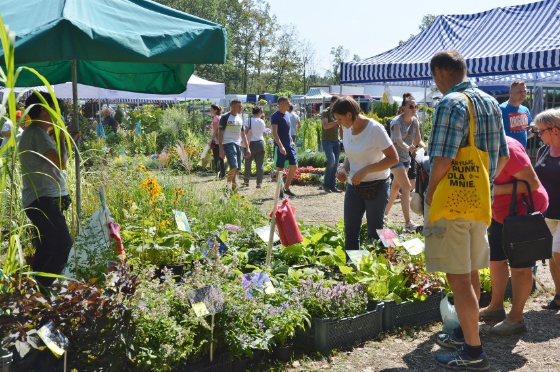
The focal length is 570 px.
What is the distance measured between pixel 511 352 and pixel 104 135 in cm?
1593

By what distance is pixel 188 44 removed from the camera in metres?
3.57

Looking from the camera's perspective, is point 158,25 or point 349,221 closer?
point 158,25

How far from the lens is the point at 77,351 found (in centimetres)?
283

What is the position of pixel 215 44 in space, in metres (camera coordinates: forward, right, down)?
(3.69, -0.42, -0.92)

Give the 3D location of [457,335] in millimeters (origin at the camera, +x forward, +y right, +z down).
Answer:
(3797, 1187, 999)

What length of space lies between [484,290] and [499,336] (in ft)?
2.28

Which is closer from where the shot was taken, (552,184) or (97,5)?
(97,5)

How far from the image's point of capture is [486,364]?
11.4 ft

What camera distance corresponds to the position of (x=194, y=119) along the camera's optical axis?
65.2 feet

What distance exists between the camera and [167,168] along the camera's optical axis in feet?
24.6

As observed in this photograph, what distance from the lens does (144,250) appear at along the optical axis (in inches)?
192

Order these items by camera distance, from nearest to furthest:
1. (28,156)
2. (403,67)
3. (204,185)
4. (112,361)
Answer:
(112,361) < (28,156) < (204,185) < (403,67)

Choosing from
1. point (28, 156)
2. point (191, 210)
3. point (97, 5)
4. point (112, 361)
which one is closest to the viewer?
point (112, 361)

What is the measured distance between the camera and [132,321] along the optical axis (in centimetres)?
285

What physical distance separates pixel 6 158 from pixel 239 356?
172 cm

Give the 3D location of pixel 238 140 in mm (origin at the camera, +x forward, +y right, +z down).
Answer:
(10586, -765, -851)

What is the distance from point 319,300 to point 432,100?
2495cm

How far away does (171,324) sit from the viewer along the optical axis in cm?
307

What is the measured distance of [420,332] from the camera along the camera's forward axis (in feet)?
13.9

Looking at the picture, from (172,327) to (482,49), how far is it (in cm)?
734

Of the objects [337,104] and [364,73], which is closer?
[337,104]

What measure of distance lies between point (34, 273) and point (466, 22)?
29.2 feet
